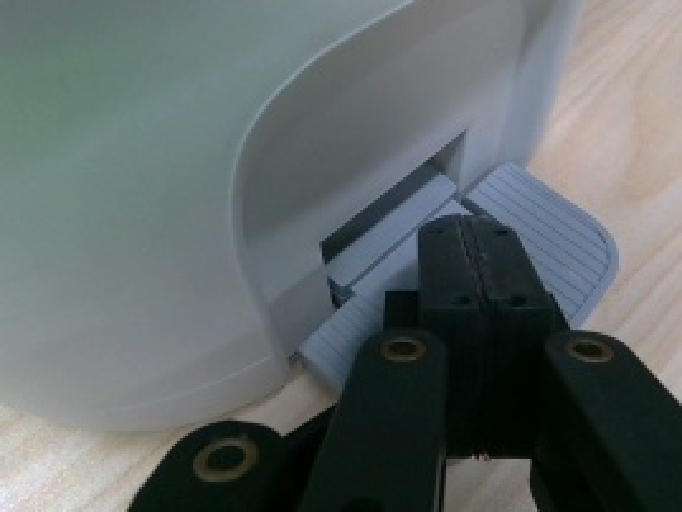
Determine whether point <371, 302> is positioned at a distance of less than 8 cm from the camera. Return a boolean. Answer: false
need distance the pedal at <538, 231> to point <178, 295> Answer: That's roughly 8.0 cm.
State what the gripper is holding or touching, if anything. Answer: The gripper's closed fingers are over the grey ribbed piece and look to be on or just above it, with nothing visibly held between them.
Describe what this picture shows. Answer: A black gripper with closed fingers is positioned over a grey ribbed pedal sticking out of the base of a pale plastic container on a light wood-grain surface.
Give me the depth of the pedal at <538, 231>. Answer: I'd say 12.0 cm.
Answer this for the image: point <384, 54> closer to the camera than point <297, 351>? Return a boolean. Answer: true
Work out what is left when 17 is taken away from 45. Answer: Taking 17 away from 45 leaves 28.
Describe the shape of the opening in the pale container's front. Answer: A narrow rectangular slot
